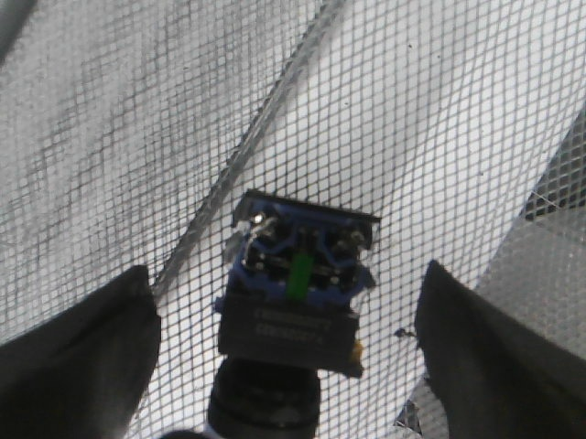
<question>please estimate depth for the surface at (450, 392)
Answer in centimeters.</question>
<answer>around 10 cm</answer>
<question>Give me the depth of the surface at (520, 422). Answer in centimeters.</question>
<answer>around 7 cm</answer>
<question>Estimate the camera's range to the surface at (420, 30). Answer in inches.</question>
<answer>around 8 in</answer>
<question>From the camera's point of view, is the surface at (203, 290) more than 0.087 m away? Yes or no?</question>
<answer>yes</answer>
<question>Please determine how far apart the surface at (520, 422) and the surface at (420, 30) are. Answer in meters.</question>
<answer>around 0.19 m</answer>
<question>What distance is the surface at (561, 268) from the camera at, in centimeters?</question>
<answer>around 23 cm</answer>
